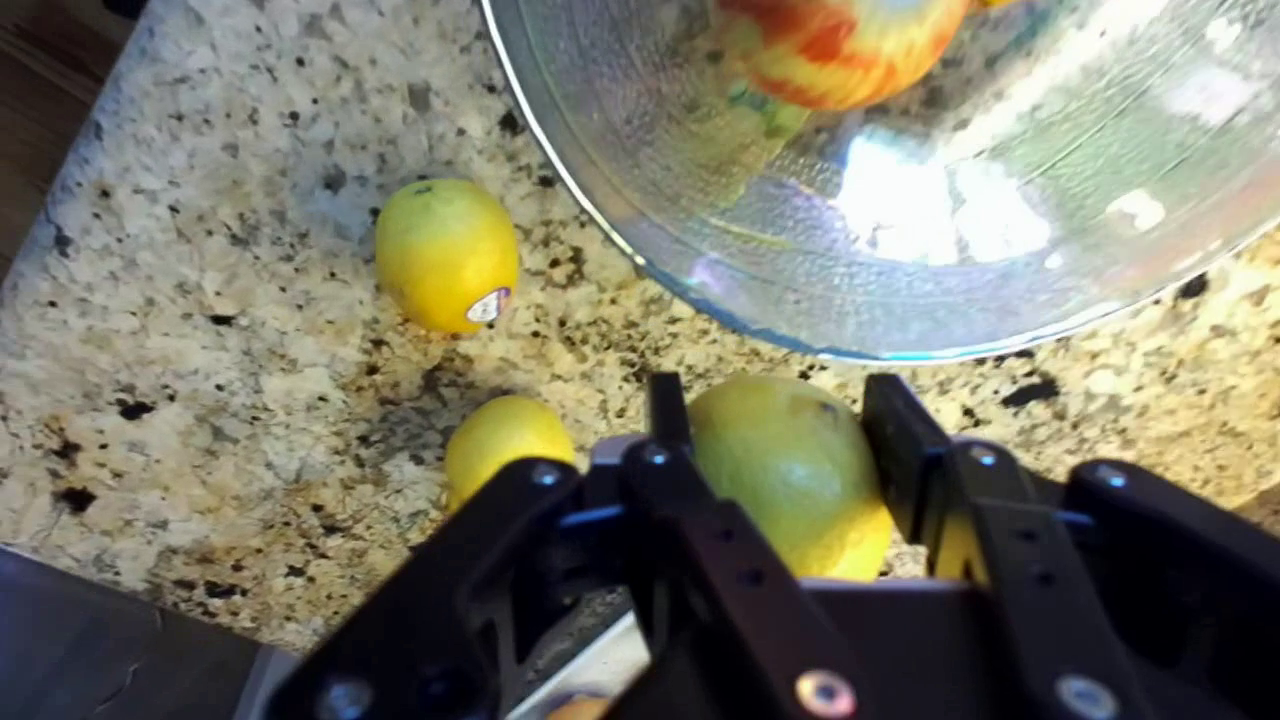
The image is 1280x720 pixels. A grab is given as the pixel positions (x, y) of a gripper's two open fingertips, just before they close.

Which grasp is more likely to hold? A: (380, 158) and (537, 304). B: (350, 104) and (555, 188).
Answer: A

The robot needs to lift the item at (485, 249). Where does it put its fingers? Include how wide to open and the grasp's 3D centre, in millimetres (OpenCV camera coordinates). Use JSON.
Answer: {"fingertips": [[352, 211], [544, 278]], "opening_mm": 81, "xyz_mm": [-80, -48, 305]}

